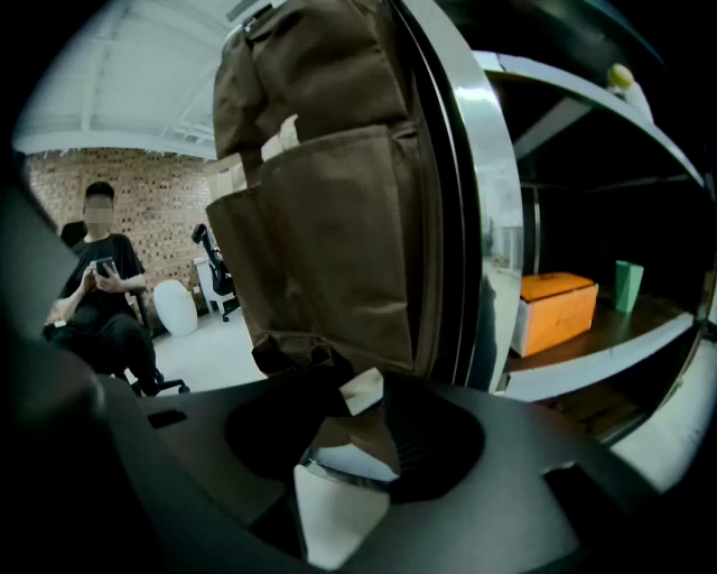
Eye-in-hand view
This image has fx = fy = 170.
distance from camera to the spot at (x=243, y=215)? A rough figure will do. 15cm.
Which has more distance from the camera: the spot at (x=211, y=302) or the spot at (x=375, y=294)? The spot at (x=211, y=302).
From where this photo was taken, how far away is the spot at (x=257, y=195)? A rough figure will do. 14cm.
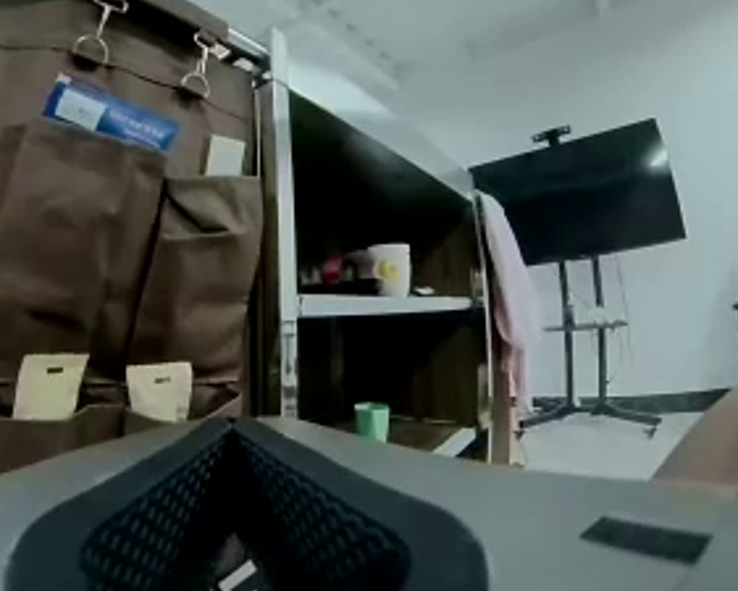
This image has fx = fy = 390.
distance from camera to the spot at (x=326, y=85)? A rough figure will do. 48cm.
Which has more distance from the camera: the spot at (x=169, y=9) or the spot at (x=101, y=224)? The spot at (x=169, y=9).
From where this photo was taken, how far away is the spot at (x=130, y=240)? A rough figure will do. 24cm.
